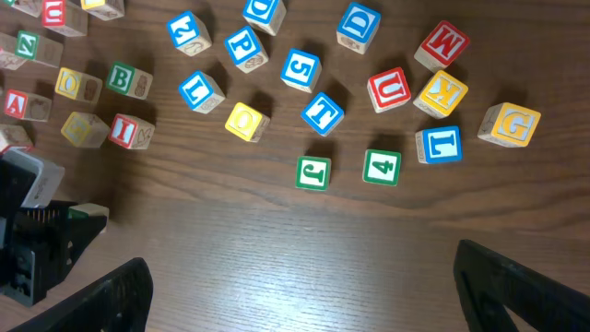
Q: A curtain is lowered over the photo from its top edge. Which of the yellow cube located at x=441, y=96 or the green-lettered block located at x=314, y=166 gets covered first?
A: The yellow cube.
Q: For a person standing opposite the camera and facing it, which side of the wooden cube located at x=85, y=129 is the yellow cube located at x=441, y=96 on from their point of view, right or left?
A: Left.
Q: Which half of the photo, left or right, would you crop off to keep the wooden cube located at x=85, y=129?
A: Right.
Q: If y counts upward from the bottom of the image, does max(y of the yellow cube located at x=441, y=96, y of the green-lettered block located at x=314, y=166) equal the y of the yellow cube located at x=441, y=96?
A: Yes.
Q: With pixel x growing to the right, is the x of the yellow cube located at x=441, y=96 minus the x of the green-lettered block located at x=314, y=166 positive or negative?
A: Positive.
